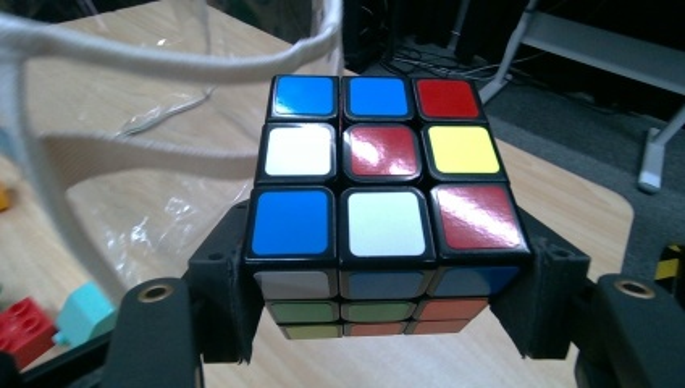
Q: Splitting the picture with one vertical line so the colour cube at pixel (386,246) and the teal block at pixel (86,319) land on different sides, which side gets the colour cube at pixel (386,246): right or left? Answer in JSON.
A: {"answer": "right"}
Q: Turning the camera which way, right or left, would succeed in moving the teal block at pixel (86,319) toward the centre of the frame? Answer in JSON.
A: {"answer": "left"}
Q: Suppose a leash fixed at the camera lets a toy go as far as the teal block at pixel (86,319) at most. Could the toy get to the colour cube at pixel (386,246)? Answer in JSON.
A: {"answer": "yes"}
